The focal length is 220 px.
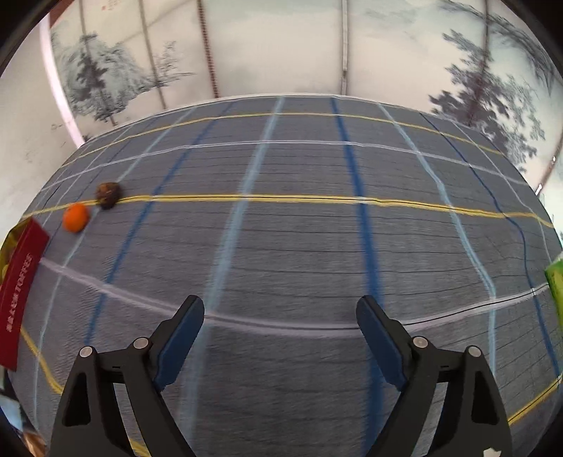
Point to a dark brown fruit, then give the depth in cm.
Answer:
(108, 194), 19.5 cm

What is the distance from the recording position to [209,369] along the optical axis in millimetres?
104

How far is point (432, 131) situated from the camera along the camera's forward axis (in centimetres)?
28.3

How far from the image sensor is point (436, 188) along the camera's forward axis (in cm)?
18.6

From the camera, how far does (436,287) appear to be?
0.122m

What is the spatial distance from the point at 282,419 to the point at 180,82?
115.9cm

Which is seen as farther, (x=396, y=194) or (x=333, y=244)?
(x=396, y=194)

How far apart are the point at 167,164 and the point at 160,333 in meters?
0.242

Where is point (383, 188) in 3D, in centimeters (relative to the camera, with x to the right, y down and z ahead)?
(9.8, -4.7, 18.6)

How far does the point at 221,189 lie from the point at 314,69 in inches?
27.18

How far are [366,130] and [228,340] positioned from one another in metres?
0.309

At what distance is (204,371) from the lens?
10.3cm

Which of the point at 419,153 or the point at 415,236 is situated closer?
the point at 415,236

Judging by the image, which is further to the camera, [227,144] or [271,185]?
[227,144]

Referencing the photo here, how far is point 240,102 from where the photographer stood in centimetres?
38.5

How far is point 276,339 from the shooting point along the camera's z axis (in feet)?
0.375

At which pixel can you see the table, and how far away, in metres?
(299, 246), 0.153 metres

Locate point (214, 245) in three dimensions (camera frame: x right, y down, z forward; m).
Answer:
(-0.050, 0.005, 0.159)

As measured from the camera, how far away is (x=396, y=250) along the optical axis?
0.472 feet
